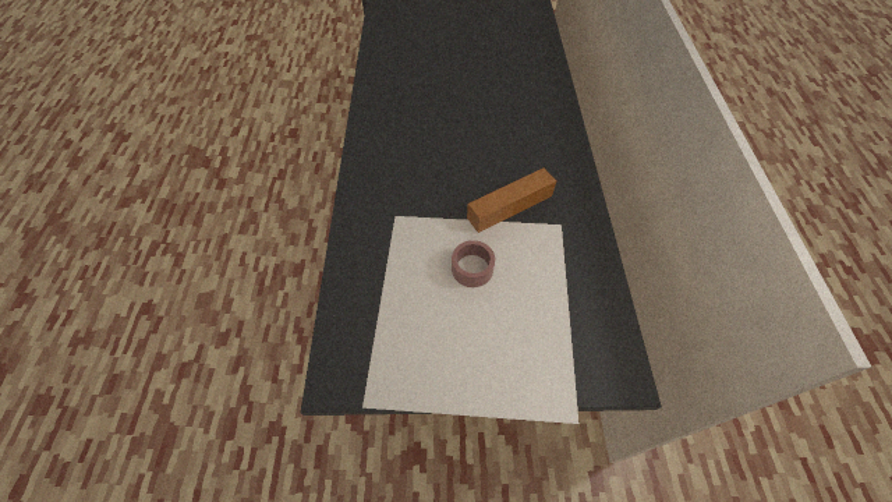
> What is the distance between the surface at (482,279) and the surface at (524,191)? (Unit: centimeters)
25.4
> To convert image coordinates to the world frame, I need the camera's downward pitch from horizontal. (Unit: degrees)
57
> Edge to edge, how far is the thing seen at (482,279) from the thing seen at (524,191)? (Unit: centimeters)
5.5
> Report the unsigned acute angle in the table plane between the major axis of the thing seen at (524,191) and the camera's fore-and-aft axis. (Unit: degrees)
60
